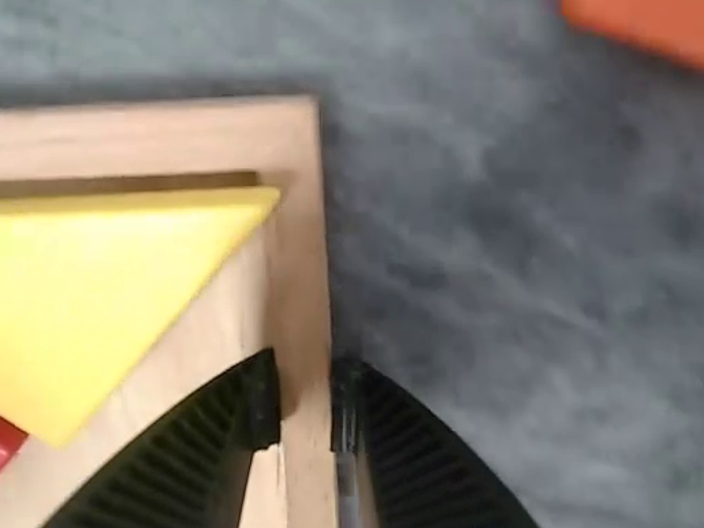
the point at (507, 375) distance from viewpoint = 11.7 centimetres.
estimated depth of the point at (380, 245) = 10.6 centimetres.
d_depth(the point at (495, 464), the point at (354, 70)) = 3.0 centimetres.
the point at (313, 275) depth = 10.7 centimetres.
